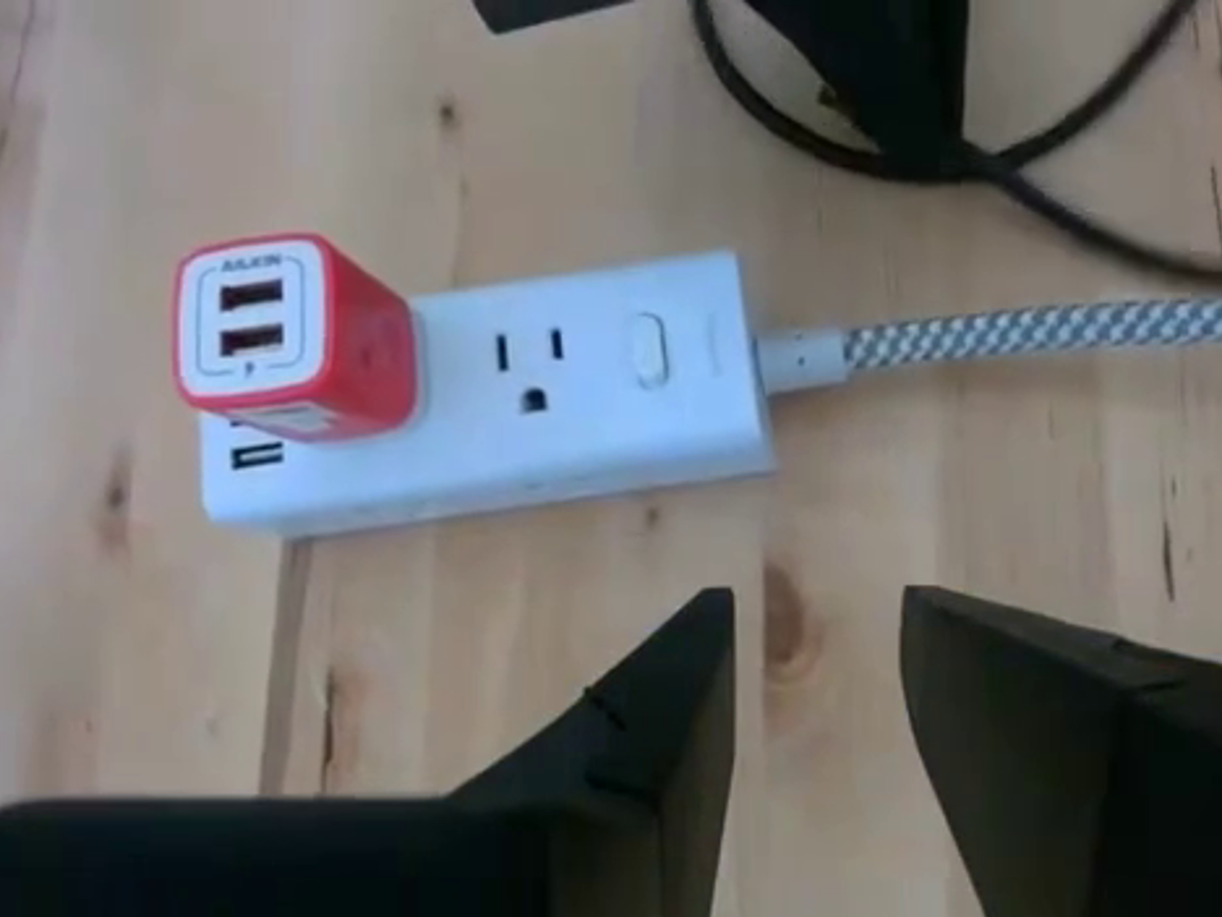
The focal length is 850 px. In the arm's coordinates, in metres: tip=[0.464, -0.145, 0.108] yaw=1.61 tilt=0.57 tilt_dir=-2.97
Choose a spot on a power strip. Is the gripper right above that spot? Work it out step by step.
Power strip: at (510, 387)
Going straight down, the gripper lands at: (813, 635)
Gap right in the image: about -0.066 m
Gap up in the image: about 0.053 m
Image right, in the arm's axes = (cos(yaw), sin(yaw)) = (cos(1.61), sin(1.61)) = (-0.039, 0.999)
Image up, in the arm's axes = (-sin(yaw), cos(yaw)) = (-0.999, -0.039)
Move = gap right * image right + gap up * image up = -0.066 * (-0.039, 0.999) + 0.053 * (-0.999, -0.039) = (-0.050, -0.068) m
Goal = tip + move = (0.464, -0.145) + (-0.050, -0.068) = (0.414, -0.213) m
Length of the move = sqrt((-0.050)^2 + (-0.068)^2) = 0.084 m
Lined up (within 0.02 m)? 0.084 >= 0.02, so no
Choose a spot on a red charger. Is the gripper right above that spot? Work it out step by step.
Red charger: at (291, 338)
Going straight down, the gripper lands at: (813, 635)
Gap right in the image: about -0.093 m
Gap up in the image: about 0.050 m
Image right, in the arm's axes = (cos(yaw), sin(yaw)) = (cos(1.61), sin(1.61)) = (-0.039, 0.999)
Image up, in the arm's axes = (-sin(yaw), cos(yaw)) = (-0.999, -0.039)
Move = gap right * image right + gap up * image up = -0.093 * (-0.039, 0.999) + 0.050 * (-0.999, -0.039) = (-0.046, -0.095) m
Goal = tip + move = (0.464, -0.145) + (-0.046, -0.095) = (0.418, -0.240) m
Length of the move = sqrt((-0.046)^2 + (-0.095)^2) = 0.106 m
Lined up (within 0.02 m)? 0.106 >= 0.02, so no
